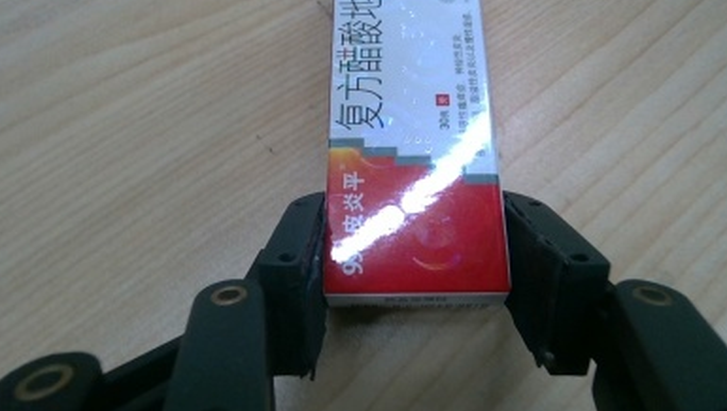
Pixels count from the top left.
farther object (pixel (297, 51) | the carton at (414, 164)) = Pixel (297, 51)
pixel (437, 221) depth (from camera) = 85 mm
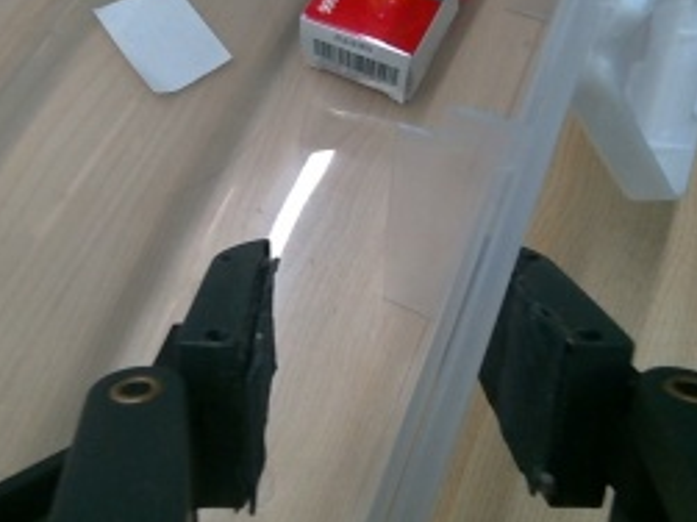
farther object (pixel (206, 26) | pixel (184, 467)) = Pixel (206, 26)
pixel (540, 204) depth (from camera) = 200 mm
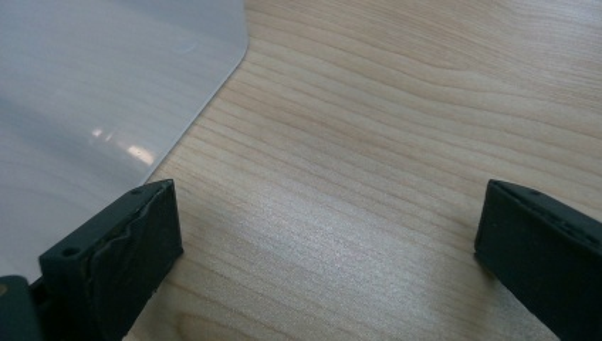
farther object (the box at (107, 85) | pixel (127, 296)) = The box at (107, 85)
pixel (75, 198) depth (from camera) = 105 mm
